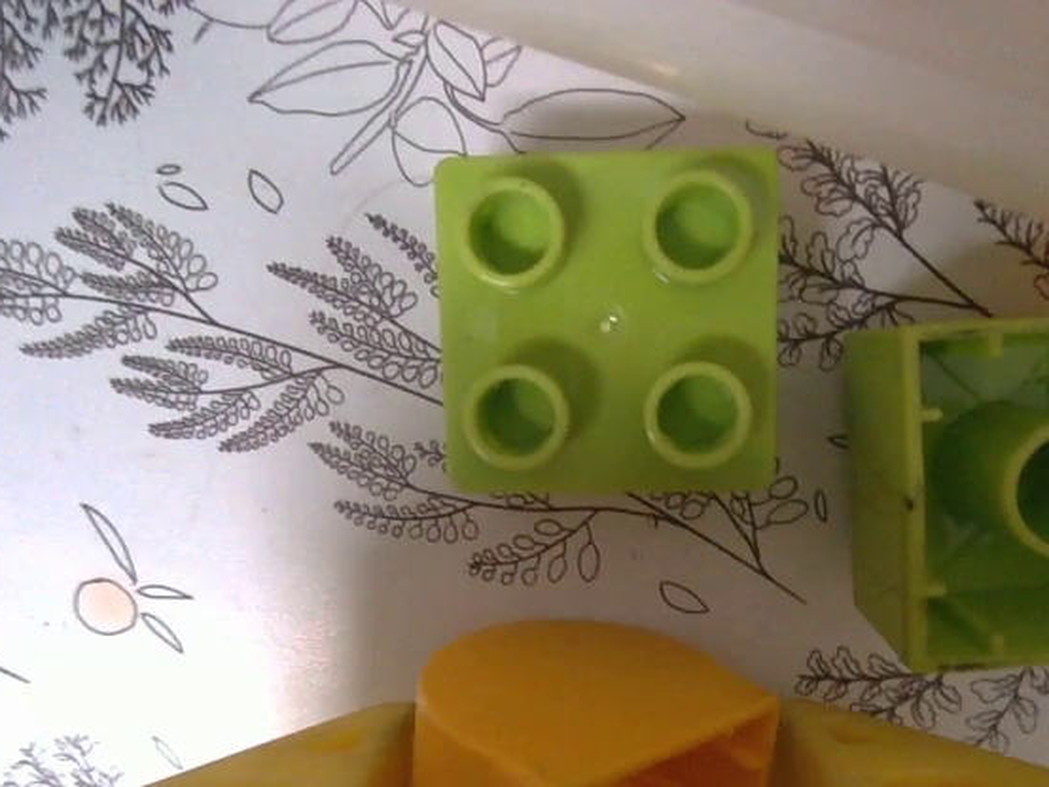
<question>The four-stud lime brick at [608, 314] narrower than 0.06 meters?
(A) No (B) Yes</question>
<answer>B</answer>
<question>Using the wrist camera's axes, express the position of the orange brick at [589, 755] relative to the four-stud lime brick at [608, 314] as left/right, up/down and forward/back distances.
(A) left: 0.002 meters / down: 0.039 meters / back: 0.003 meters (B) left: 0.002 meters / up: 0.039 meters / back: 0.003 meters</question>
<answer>A</answer>
